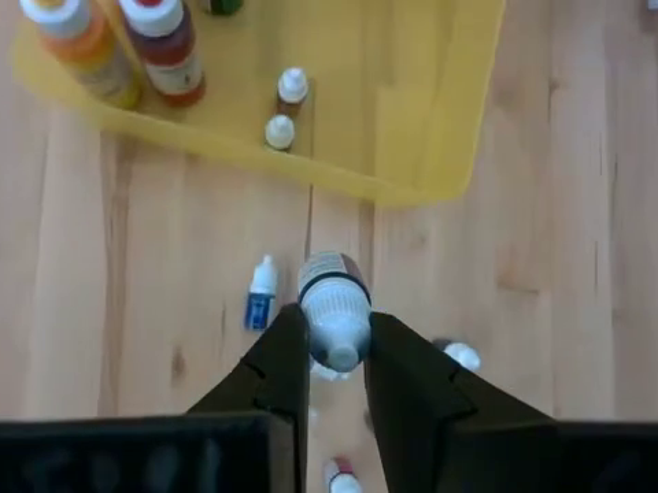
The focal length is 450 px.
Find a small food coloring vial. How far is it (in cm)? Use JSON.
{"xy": [333, 304], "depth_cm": 10.1}
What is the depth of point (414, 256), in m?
0.308
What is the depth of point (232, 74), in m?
0.305
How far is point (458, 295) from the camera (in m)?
0.308
